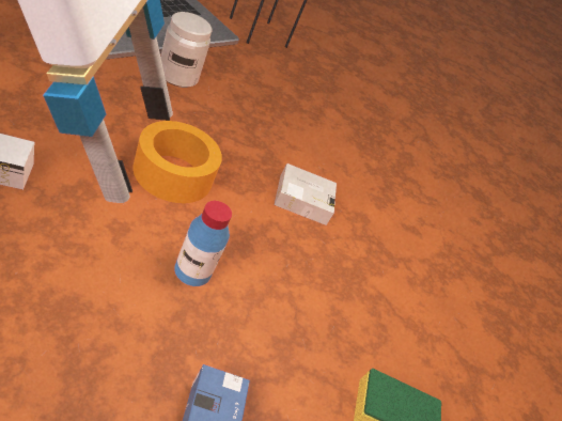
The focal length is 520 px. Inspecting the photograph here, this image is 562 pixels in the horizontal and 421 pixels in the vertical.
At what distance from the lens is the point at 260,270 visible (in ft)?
2.134

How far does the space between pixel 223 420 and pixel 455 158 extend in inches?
30.64

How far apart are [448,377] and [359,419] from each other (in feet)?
0.532

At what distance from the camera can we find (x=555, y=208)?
1.067m

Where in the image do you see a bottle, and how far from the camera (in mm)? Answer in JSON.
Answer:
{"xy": [204, 245], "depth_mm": 547}

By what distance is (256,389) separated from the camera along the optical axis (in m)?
0.532

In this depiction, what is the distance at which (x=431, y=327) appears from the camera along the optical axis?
69.7cm

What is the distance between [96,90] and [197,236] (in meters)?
0.265

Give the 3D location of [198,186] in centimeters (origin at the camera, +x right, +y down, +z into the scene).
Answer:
(-10.8, -3.1, 67.1)

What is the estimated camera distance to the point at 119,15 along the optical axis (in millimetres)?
304

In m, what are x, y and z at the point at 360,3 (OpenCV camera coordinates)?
(0.216, -0.567, 1.490)

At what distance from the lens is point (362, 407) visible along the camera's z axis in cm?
54.2

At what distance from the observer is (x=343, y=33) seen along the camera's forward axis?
1295 millimetres

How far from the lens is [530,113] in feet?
4.529
